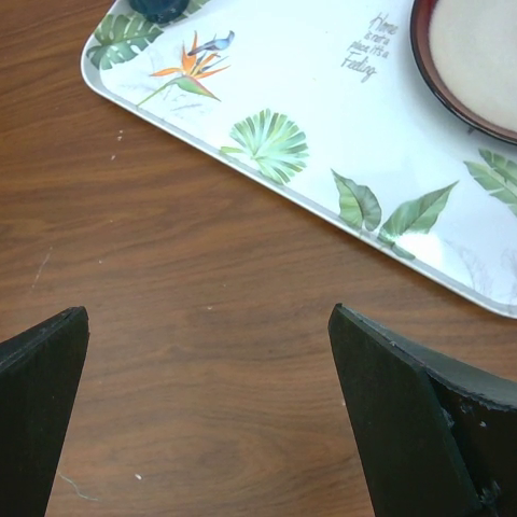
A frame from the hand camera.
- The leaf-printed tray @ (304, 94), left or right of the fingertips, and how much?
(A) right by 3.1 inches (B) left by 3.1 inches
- A
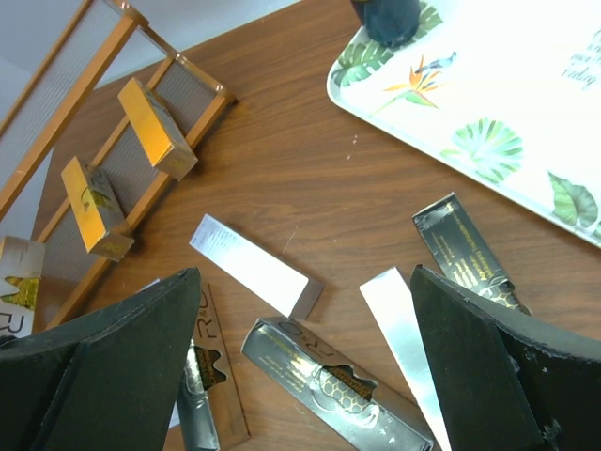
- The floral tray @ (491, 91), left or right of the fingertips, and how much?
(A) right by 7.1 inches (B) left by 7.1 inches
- A
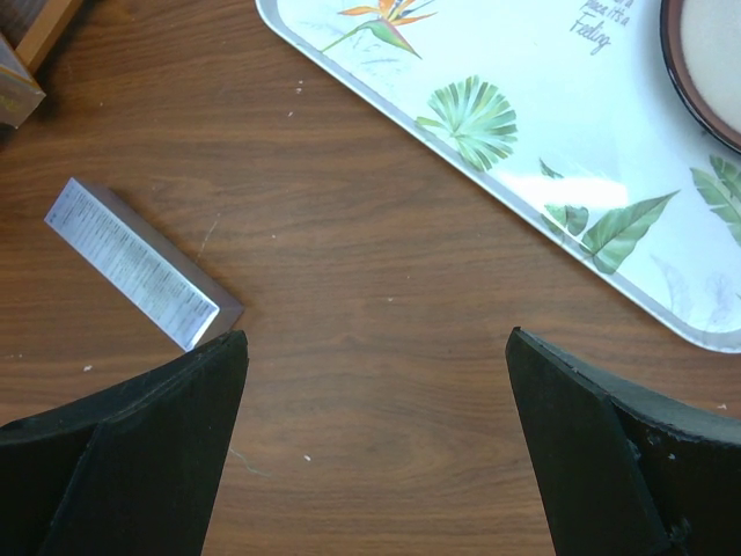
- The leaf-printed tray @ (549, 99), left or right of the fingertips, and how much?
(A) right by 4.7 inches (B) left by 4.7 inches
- A
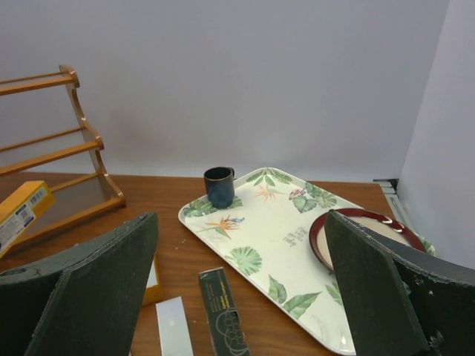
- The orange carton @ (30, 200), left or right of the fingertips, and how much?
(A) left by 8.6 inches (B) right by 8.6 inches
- A
